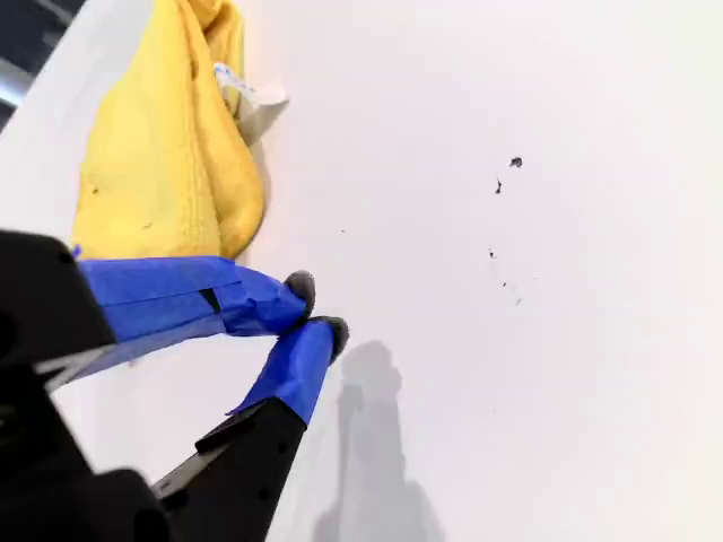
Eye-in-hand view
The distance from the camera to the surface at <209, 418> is 198mm.
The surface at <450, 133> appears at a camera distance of 171mm.
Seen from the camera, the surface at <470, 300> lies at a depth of 151mm.
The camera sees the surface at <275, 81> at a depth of 241mm.
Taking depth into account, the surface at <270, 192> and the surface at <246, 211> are 14mm apart.
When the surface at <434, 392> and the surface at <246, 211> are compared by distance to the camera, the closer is the surface at <434, 392>.
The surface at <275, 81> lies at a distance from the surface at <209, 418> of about 153mm.
